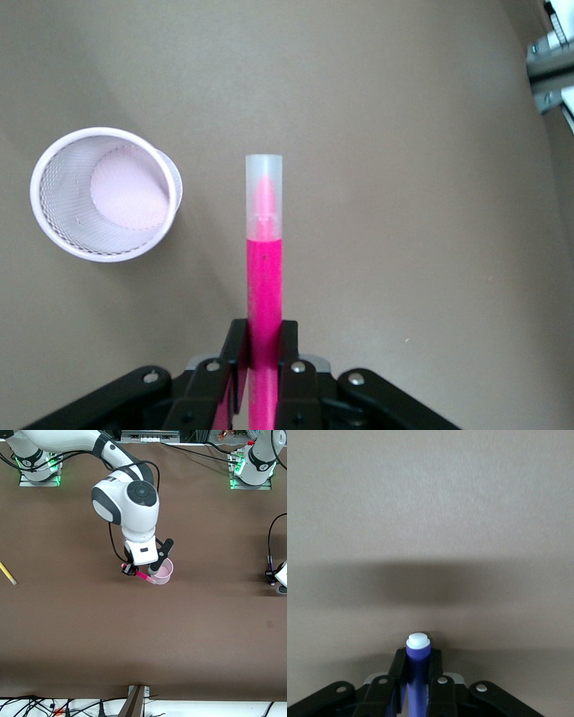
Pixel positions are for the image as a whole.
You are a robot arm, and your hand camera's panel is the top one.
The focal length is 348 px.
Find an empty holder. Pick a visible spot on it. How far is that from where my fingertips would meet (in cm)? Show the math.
Where the fingertips would meet: at (266, 342), depth ~ 16.4 cm
Empty holder: at (130, 188), depth ~ 31.8 cm
Forward = object depth - fingertip depth = 31.8 - 16.4 = 15.4 cm
Right of the fingertips ~ -13.5 cm
Down from the fingertips ~ -8.5 cm
Distance = sqrt(forward**2 + right**2 + down**2) = sqrt(15.4**2 + (-13.5)**2 + (-8.5)**2) = 22.2 cm
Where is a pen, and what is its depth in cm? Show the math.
Location: (264, 270)
Opposite edges: (247, 292), (281, 292)
Size in pixels = 281 - 247 = 34 px
Physical size ~ 1.5 cm
Distance from the camera = focal length * physical size / size in pixels = 348 * 1.5 / 34 = 15.4 cm
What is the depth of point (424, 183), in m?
0.393
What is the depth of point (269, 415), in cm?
15.1
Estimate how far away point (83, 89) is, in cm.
30.4
